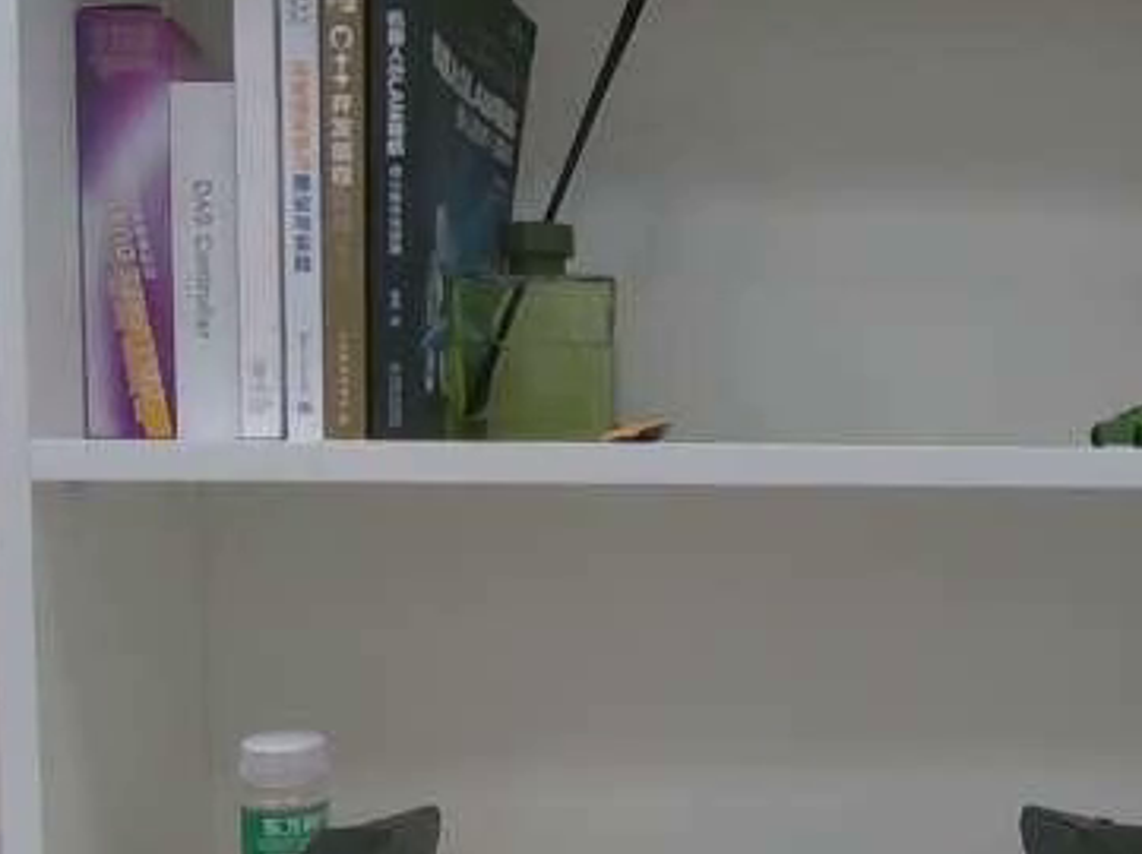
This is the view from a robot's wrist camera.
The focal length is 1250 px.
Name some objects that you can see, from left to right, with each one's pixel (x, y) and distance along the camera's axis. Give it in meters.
purple box: [128, 58], 0.579 m
white book: [204, 140], 0.583 m
green glass bottle: [529, 346], 0.662 m

